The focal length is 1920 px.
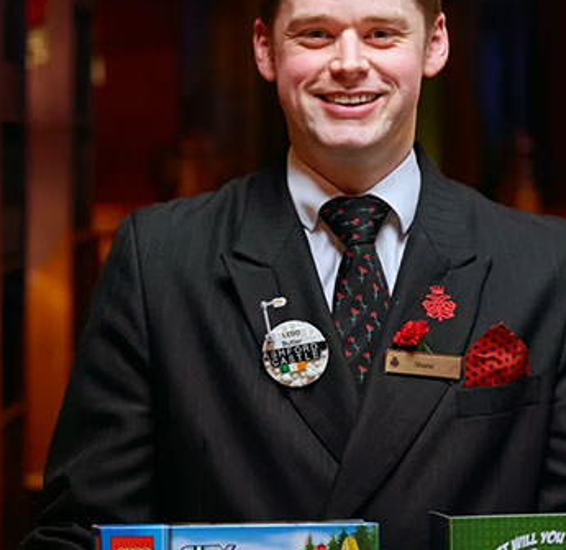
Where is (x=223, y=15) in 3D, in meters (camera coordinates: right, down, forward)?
(-0.28, -1.23, 9.16)

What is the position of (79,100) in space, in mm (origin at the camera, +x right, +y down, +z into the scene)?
(-839, -717, 7998)

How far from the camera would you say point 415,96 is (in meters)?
1.89

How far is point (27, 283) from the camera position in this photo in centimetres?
633

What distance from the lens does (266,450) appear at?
184 centimetres

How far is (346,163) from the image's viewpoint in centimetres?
187

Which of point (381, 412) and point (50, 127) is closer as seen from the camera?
point (381, 412)

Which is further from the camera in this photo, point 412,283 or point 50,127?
point 50,127

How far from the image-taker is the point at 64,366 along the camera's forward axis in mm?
7021

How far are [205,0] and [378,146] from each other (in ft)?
24.4

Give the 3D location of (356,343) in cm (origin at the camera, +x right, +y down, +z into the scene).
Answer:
(7, 7, 188)

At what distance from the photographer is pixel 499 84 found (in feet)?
30.2

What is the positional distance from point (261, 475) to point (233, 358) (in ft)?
0.38

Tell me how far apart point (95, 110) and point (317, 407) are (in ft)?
24.5

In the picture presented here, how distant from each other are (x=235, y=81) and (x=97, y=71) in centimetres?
99

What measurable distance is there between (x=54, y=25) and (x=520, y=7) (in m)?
2.76

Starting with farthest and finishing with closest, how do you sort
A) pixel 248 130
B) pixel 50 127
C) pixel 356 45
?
1. pixel 248 130
2. pixel 50 127
3. pixel 356 45

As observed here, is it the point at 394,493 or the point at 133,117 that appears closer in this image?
the point at 394,493

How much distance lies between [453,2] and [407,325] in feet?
24.4

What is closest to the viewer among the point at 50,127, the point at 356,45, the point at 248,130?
the point at 356,45

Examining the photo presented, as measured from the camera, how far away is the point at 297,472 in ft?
6.03

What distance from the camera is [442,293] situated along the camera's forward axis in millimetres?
1879

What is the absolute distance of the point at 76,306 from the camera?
25.1ft
